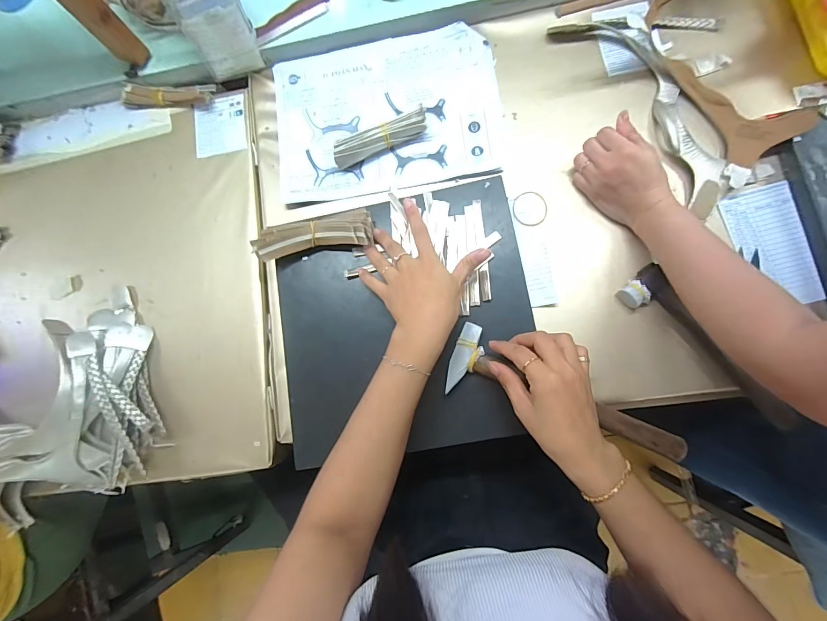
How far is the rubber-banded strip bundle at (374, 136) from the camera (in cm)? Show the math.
Edge pixels: (333, 158), (426, 119)
True size ≈ 13.2 cm
Size in the image = sqrt((426 - 333)^2 + (158 - 119)^2) = 101 px
Focal length ≈ 370 px
Distance = focal length * true size / size in the image = 370 * 13.2 / 101 = 48.4 cm
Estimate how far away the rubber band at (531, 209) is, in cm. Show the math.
Edge pixels: (511, 208), (548, 208)
True size ≈ 4.6 cm
Size in the image = 548 - 511 = 37 px
Distance = focal length * true size / size in the image = 370 * 4.6 / 37 = 46.0 cm
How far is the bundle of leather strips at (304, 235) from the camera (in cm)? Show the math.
Edge pixels: (251, 246), (374, 226)
True size ≈ 14.9 cm
Size in the image = sqrt((374 - 251)^2 + (246 - 226)^2) = 125 px
Distance = focal length * true size / size in the image = 370 * 14.9 / 125 = 44.1 cm
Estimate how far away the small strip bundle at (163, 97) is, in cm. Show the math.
Edge pixels: (121, 95), (212, 97)
True size ≈ 13.1 cm
Size in the image = sqrt((212 - 121)^2 + (97 - 95)^2) = 91 px
Distance = focal length * true size / size in the image = 370 * 13.1 / 91 = 53.3 cm
